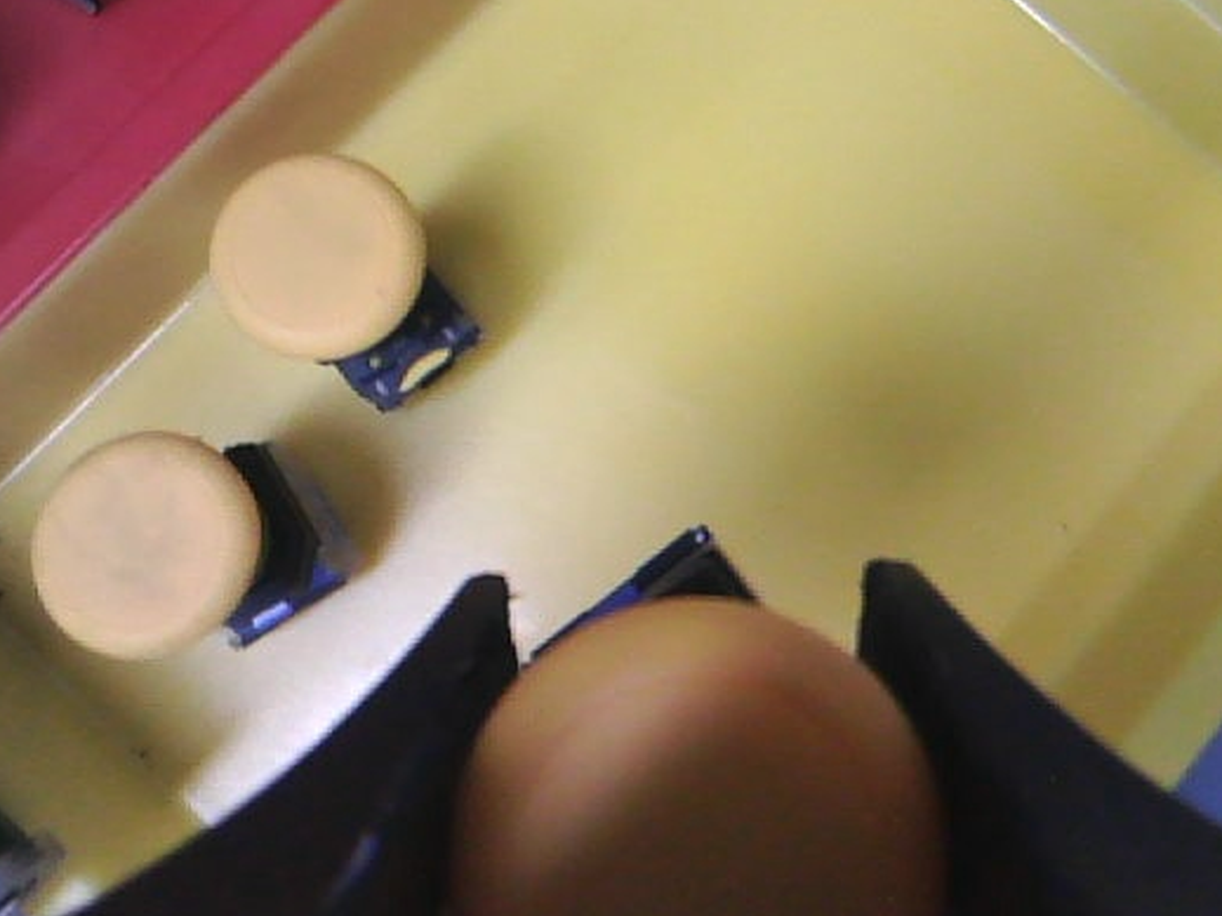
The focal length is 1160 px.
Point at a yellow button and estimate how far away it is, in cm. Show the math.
Location: (316, 253)
Endpoints: (225, 303), (412, 209)
Apparent span = √((412 − 225)² + (303 − 209)²) = 209 px
Physical span ≈ 3.8 cm
Depth = focal length × physical span / apparent span = 1160 × 3.8 / 209 = 21.1 cm
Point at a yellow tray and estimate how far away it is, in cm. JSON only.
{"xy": [886, 206], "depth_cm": 29.8}
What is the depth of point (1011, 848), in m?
0.071
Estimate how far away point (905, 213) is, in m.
0.297
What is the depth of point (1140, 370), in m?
0.292
